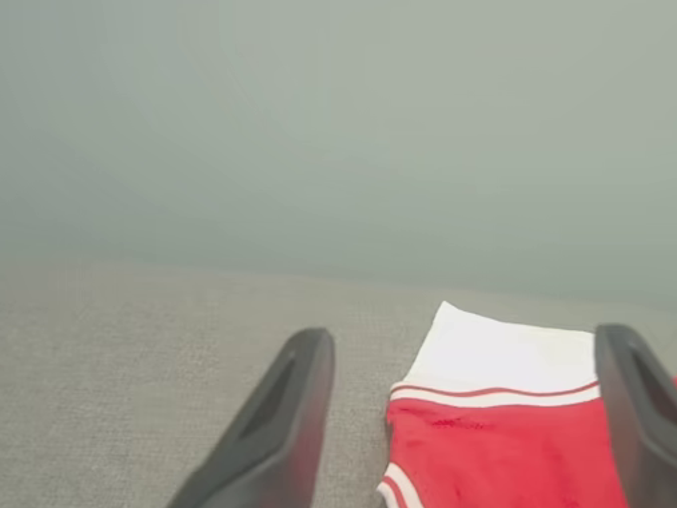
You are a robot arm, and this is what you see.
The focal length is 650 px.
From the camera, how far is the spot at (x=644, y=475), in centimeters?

~7.4 centimeters

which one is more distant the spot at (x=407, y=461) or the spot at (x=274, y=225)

the spot at (x=274, y=225)

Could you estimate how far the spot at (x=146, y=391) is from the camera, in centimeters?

~33.8 centimeters

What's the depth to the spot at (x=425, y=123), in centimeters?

~69.6 centimeters

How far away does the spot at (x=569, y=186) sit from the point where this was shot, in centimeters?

~72.1 centimeters

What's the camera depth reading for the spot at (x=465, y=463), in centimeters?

~28.2 centimeters

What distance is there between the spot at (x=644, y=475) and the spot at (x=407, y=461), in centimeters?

~21.4 centimeters

